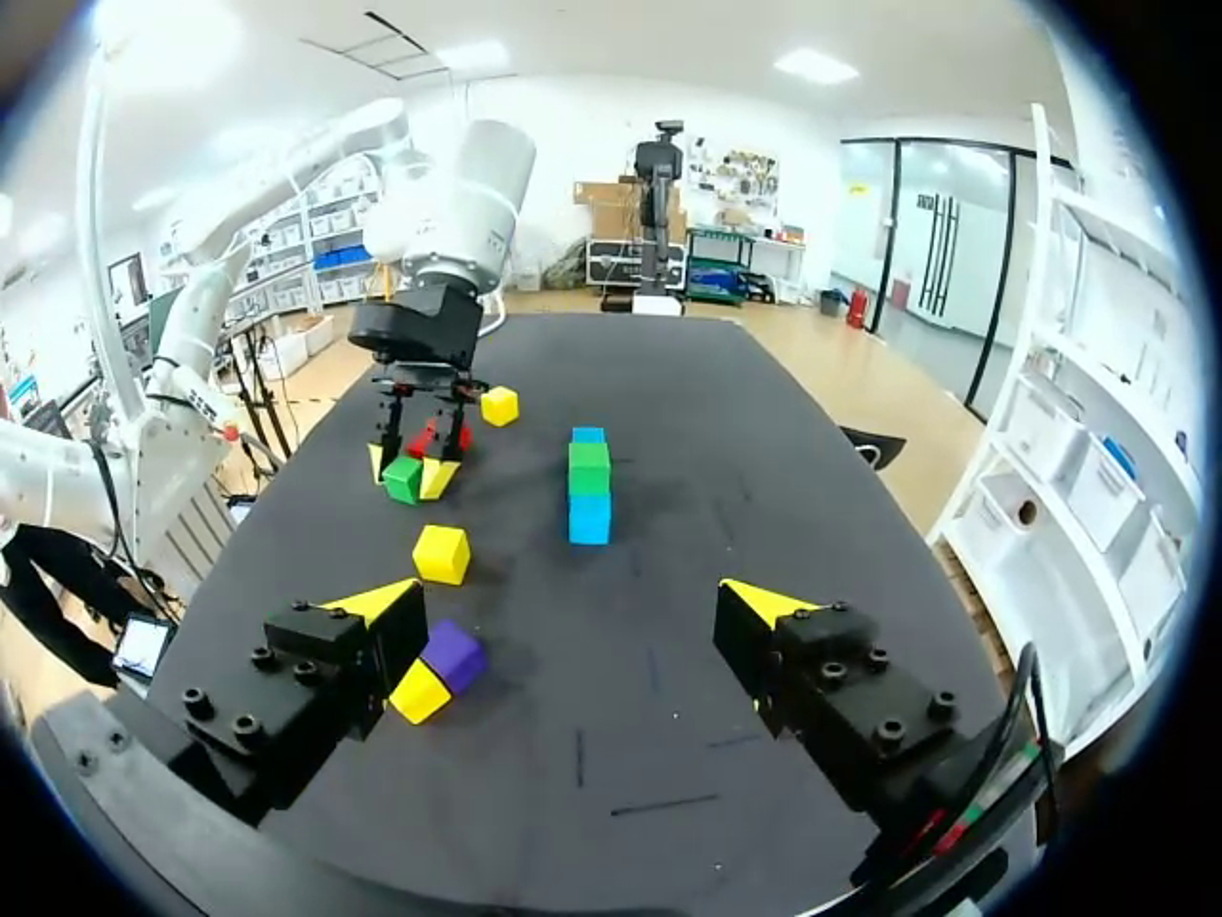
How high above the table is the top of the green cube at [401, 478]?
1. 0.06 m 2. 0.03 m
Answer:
2
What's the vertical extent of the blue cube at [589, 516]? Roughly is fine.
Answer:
0.03 m
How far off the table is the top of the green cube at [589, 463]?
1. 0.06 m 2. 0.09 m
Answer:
1
